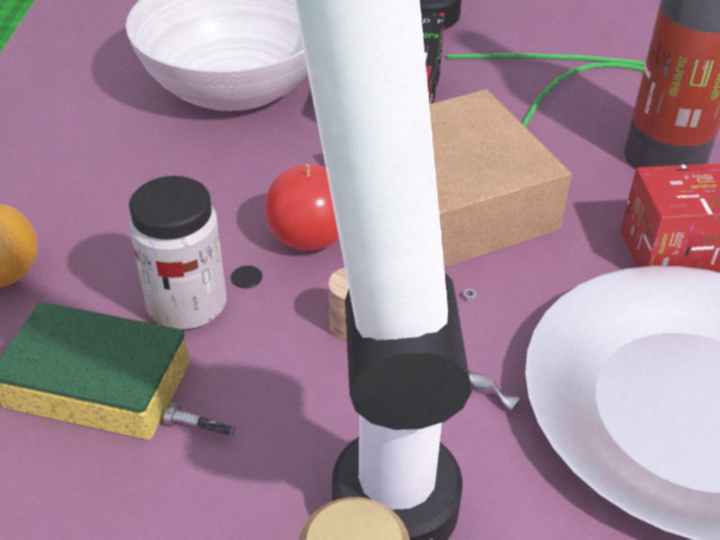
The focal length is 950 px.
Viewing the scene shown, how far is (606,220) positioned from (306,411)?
0.326 m

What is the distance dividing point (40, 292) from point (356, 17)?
1.609ft

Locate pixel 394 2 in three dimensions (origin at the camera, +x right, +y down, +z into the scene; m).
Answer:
(0.013, -0.098, 0.348)

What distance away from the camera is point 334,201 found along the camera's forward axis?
429 mm

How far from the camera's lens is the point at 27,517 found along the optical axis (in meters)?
0.607

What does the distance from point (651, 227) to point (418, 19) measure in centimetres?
43.4

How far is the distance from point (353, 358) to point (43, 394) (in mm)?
267

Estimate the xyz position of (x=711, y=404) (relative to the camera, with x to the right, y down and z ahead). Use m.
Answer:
(0.248, 0.095, 0.672)

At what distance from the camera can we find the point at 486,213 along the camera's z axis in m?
0.757

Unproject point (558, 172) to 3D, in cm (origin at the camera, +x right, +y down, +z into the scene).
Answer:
(16.1, -7.9, 77.1)

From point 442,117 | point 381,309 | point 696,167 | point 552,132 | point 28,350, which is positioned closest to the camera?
point 381,309

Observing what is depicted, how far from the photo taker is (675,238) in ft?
2.418

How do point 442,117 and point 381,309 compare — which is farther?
point 442,117

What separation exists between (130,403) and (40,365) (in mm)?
75

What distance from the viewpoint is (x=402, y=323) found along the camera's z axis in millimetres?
461

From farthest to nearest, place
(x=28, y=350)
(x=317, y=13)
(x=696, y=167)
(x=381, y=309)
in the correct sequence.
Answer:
(x=696, y=167)
(x=28, y=350)
(x=381, y=309)
(x=317, y=13)

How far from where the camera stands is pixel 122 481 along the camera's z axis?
627 mm

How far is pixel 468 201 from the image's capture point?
0.744 metres

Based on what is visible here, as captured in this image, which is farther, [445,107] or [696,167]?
[445,107]

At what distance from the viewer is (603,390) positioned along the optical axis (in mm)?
681

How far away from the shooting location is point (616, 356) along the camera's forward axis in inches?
27.71

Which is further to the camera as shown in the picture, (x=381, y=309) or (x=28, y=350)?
(x=28, y=350)

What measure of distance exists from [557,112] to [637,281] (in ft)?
0.856
